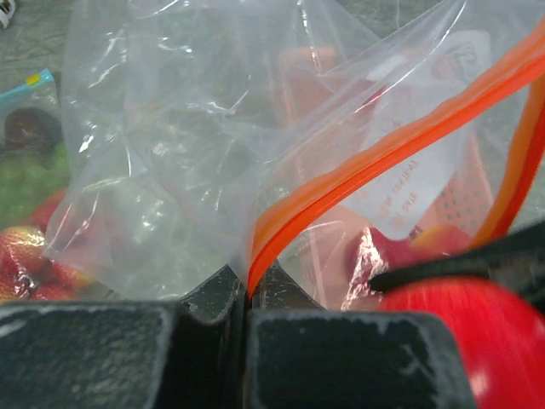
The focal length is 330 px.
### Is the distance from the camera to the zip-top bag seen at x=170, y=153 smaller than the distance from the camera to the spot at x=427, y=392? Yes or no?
No.

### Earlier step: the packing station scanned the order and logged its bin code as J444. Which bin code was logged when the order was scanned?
Bin code J444.

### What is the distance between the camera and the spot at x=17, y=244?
Approximately 24.1 cm.

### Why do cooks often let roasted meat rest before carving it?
Resting lets the juices settle back through the meat, so less runs out when it is cut.

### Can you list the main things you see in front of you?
I see a clear plastic bag with an orange zip strip, another bag with a blue edge, red and green produce, a pinkish basket with a white label, and dark gripper jaws.

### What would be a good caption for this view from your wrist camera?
A robot gripper at the orange-edged opening of a clear plastic bag, with colourful produce around it.

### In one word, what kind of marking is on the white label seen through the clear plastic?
Text

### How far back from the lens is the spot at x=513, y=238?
Approximately 12.8 cm.

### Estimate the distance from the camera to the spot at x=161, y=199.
Approximately 33.1 cm.

